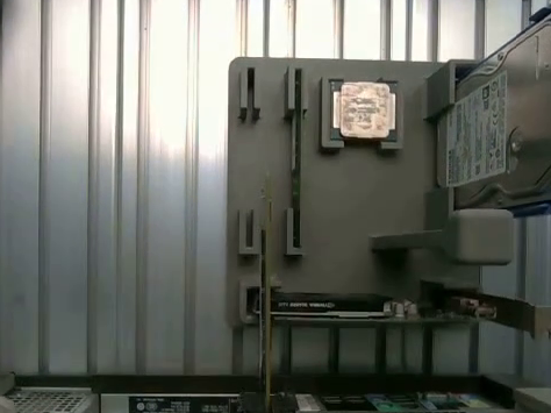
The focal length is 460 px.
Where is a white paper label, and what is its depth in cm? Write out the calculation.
Pixel: (476, 119)
Endpoints: (476, 90), (477, 180)
Span in pixels = √((477 - 476)² + (180 - 90)²) = 90 px
Physical span ≈ 6.1 cm
Distance = focal length · physical span / span in pixels = 460 · 6.1 / 90 = 31.2 cm
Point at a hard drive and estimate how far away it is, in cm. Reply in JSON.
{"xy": [509, 128], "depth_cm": 27.1}
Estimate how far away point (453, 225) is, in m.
0.24
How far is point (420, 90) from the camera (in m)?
0.37
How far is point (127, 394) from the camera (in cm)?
35.5
